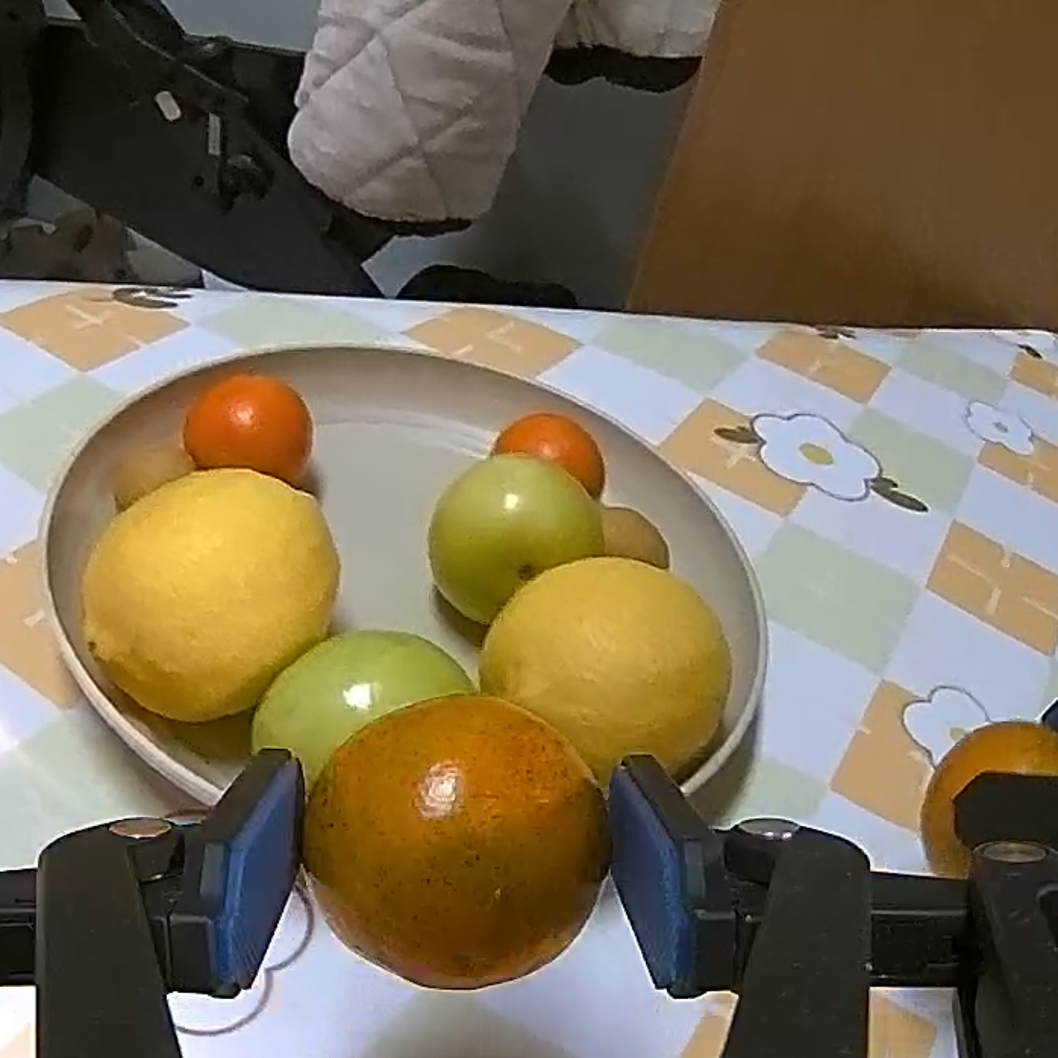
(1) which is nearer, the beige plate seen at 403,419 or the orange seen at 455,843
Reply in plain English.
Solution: Of the beige plate seen at 403,419 and the orange seen at 455,843, nearest the camera position is the orange.
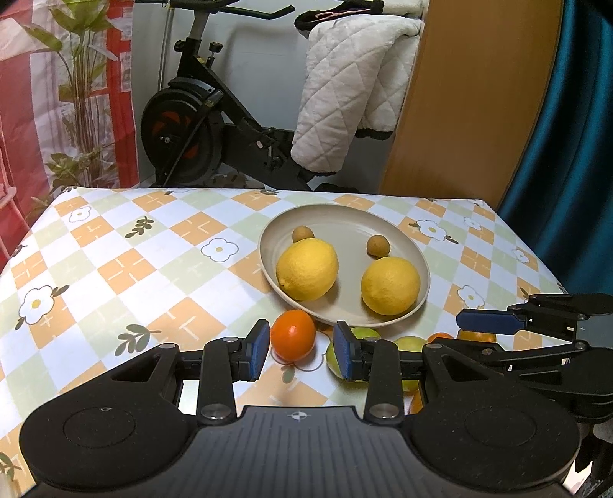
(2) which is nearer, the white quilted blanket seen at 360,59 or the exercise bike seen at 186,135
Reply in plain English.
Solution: Of the white quilted blanket seen at 360,59 and the exercise bike seen at 186,135, nearest the camera position is the white quilted blanket.
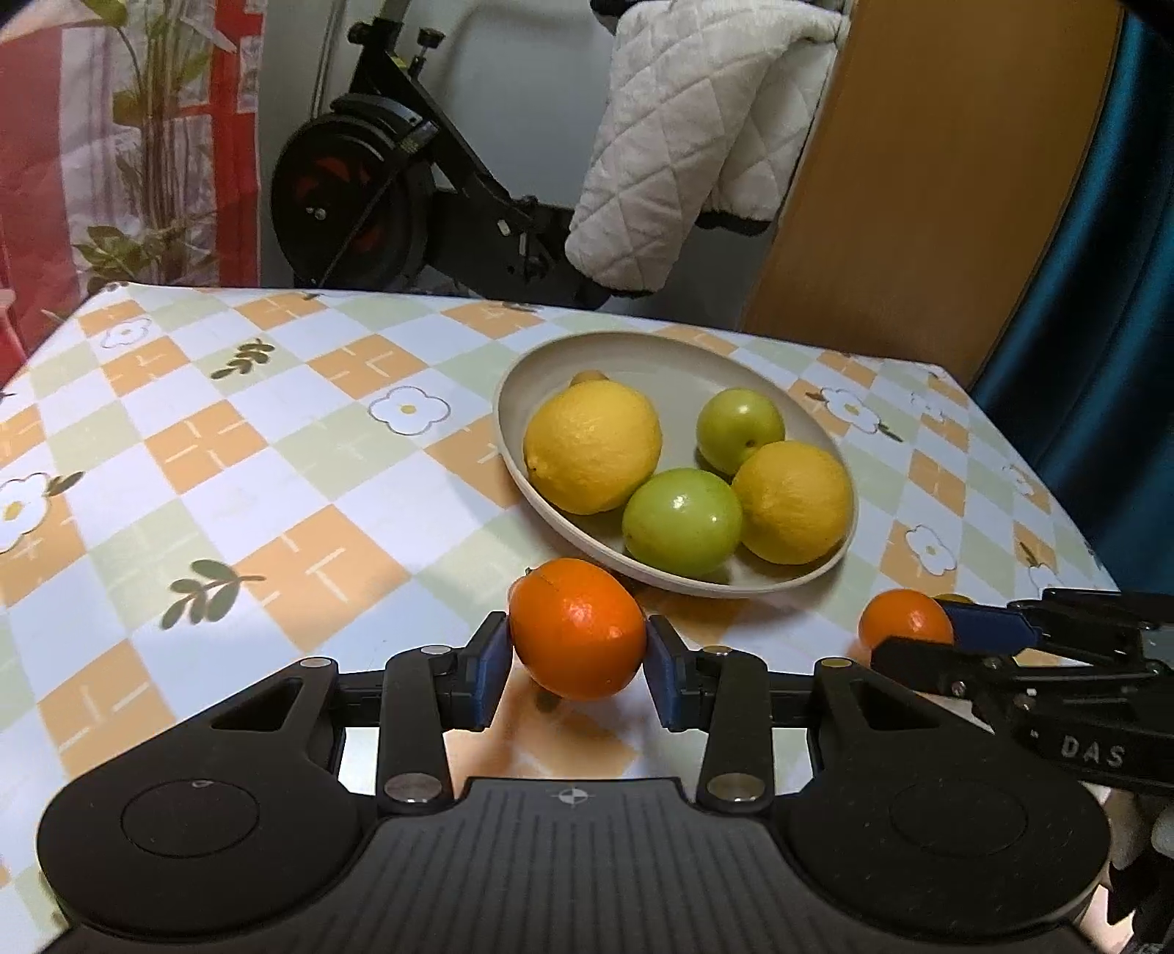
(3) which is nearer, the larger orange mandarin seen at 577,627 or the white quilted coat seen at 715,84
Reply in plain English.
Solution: Of the larger orange mandarin seen at 577,627 and the white quilted coat seen at 715,84, nearest the camera position is the larger orange mandarin.
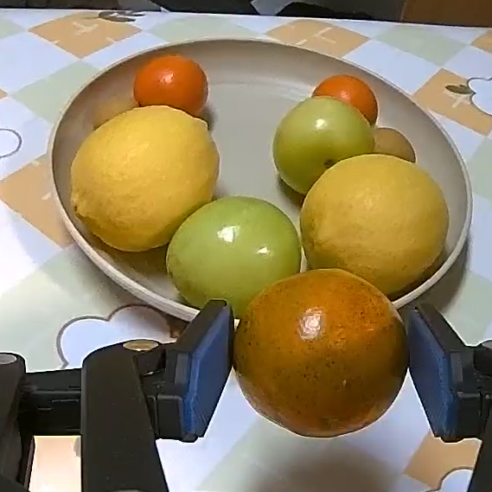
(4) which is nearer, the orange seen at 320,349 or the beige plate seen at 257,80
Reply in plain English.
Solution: Of the orange seen at 320,349 and the beige plate seen at 257,80, nearest the camera position is the orange.
